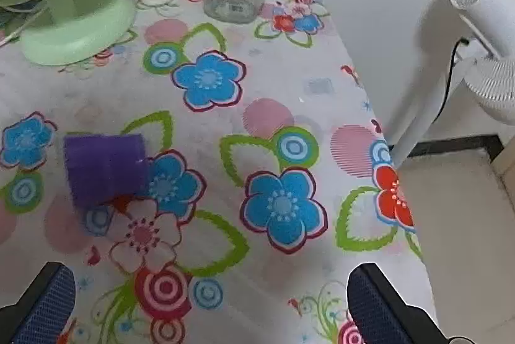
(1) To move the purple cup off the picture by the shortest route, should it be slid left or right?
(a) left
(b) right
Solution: a
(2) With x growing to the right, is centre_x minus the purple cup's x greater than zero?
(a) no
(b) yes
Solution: b
